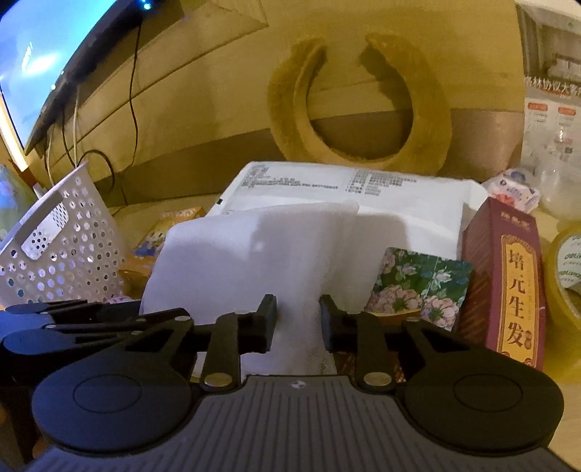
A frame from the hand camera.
The point at (330, 163) nearer to the lens than the point at (488, 337)?
a: No
b: Yes
a
How far from the camera would you say the point at (478, 143) is?
a: 0.074m
b: 0.408m
c: 0.231m
d: 0.131m
c
Is the point at (90, 77) located more distant from the camera compared to the point at (346, 232)?
a: Yes
b: No
a
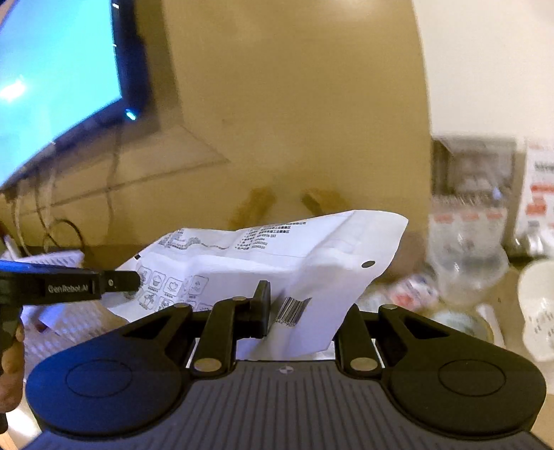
The point at (259, 449) nearer to the lens than the point at (80, 113)?
a: Yes
b: No
a
How far from the camera would you say the point at (278, 6) is?
a: 0.233m
b: 0.341m
a
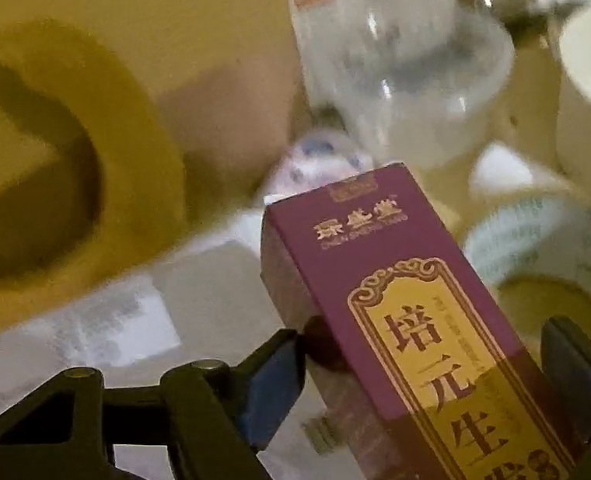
The point at (553, 122) nearer to the lens than the point at (230, 303)?
a: No
b: Yes
a
How far from the camera would you say the point at (526, 371) is?
a: 0.117m
b: 0.063m
c: 0.217m
a
